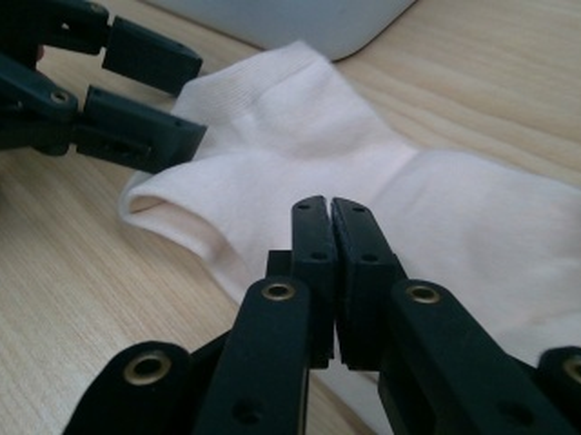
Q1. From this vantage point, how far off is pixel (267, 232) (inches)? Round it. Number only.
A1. 5

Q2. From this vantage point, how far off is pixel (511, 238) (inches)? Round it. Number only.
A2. 4

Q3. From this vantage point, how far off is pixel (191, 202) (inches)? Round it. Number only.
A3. 5

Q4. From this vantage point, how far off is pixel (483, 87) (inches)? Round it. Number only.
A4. 7

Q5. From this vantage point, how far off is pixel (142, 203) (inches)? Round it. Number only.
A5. 5

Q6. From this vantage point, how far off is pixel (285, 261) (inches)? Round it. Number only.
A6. 3

